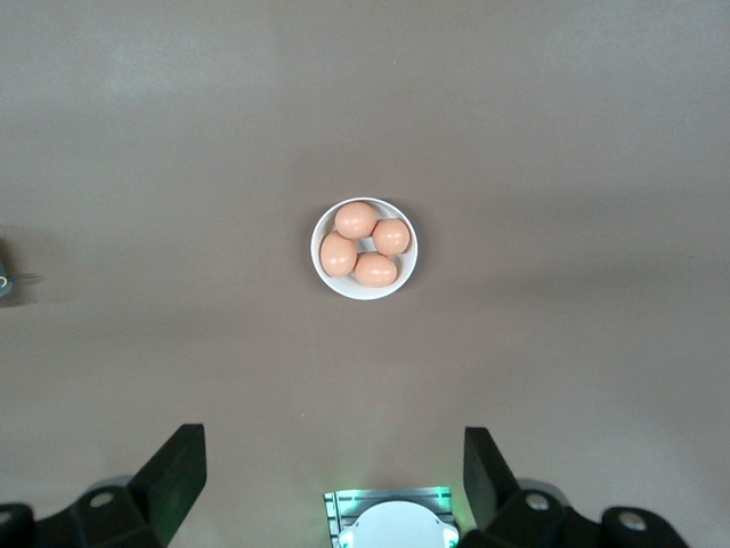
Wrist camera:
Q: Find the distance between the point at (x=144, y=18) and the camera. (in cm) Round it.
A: 46
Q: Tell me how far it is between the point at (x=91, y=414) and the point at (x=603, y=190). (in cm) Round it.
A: 76
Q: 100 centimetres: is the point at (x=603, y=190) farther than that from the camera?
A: No
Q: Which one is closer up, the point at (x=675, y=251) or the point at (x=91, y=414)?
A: point at (x=675, y=251)
